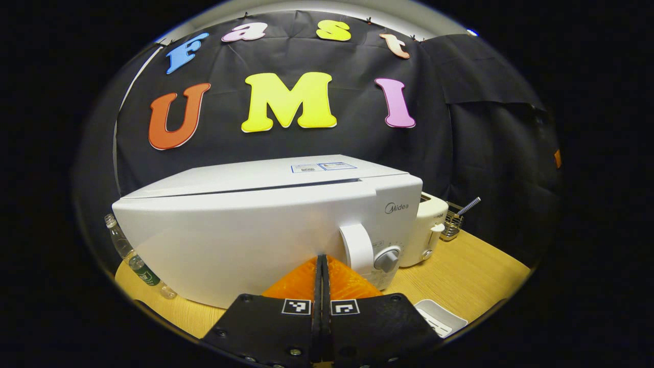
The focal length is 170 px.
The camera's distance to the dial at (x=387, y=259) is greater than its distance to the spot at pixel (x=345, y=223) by 2.8 centimetres.
